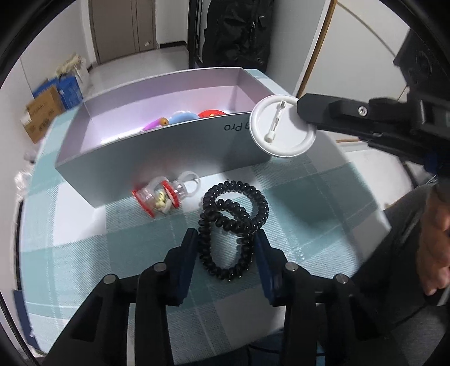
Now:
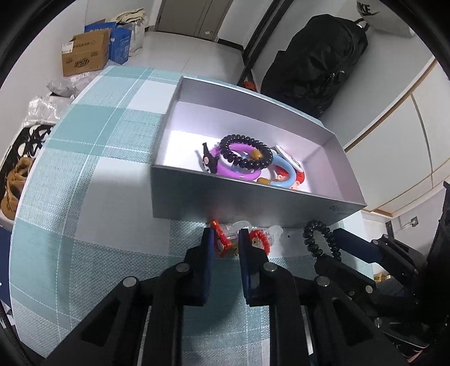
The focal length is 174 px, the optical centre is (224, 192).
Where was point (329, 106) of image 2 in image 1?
[269, 55]
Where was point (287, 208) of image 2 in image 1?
[172, 151]
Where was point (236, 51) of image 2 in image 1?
[181, 48]
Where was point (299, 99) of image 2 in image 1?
[236, 62]
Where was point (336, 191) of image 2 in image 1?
hidden
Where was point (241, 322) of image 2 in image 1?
hidden
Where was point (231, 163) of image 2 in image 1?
hidden
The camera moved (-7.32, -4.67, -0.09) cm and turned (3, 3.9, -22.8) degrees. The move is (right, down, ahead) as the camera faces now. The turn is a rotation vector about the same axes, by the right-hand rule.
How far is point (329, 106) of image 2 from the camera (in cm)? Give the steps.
In image 1: (269, 55)
Lens distortion: too large to triangulate
Estimated depth ≈ 44.1 cm
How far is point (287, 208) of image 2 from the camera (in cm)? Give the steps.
In image 1: (172, 151)
Lens distortion: small
With the camera's turn undone = (172, 151) rotated by (-3, -3.9, 22.8) degrees = (178, 140)
Parallax in x = 178 - 287 = -109 px
Pixels from centre = 178 - 224 = -46 px
Depth = (focal length × move right - pixels from centre × move ahead) / parallax = (174 × (-7.32) - (-46) × (-0.09)) / (-109) = (-1273.68 - 4.14) / (-109) = -1277.82 / (-109) = 11.7 cm
